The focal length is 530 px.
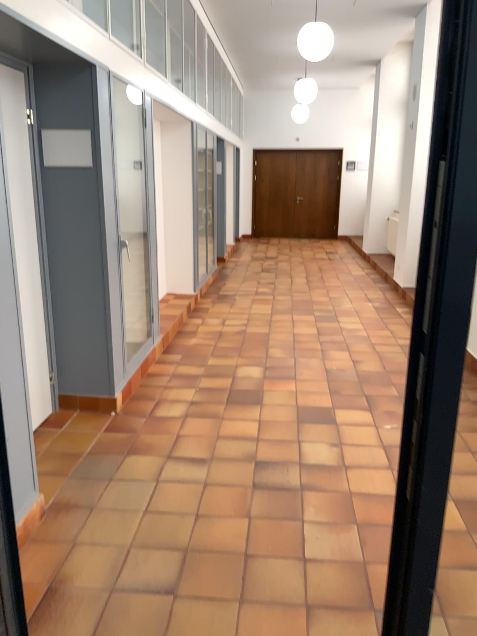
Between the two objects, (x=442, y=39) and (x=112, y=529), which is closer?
(x=442, y=39)

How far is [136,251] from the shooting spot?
4410 mm

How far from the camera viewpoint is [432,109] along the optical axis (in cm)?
96

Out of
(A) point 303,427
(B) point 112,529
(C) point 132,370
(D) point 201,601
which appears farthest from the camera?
(C) point 132,370

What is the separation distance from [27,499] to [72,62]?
7.65 ft

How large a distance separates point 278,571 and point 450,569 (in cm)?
71

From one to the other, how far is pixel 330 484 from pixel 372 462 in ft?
1.17

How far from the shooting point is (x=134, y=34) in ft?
14.2

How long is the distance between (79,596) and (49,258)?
207 cm

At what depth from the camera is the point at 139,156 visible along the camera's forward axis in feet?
14.3

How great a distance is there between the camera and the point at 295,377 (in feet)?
13.9

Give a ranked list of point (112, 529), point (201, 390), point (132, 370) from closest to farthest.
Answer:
1. point (112, 529)
2. point (201, 390)
3. point (132, 370)

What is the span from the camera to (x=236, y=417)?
3.52 meters

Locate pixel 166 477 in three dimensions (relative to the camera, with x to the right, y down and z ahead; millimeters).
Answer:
(-378, 882, 2822)

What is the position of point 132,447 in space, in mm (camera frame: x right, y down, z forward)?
(-621, 799, 3115)

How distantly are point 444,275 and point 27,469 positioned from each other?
1.45 m

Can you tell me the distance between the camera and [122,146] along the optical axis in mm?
3992

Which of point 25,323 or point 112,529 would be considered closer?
point 112,529

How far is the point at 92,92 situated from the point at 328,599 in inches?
112

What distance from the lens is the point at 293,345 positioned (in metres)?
4.99

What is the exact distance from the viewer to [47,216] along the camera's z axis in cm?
333

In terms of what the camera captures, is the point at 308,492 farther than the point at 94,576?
Yes

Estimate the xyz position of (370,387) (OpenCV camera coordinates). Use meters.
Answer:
(1.02, 0.59, 4.07)
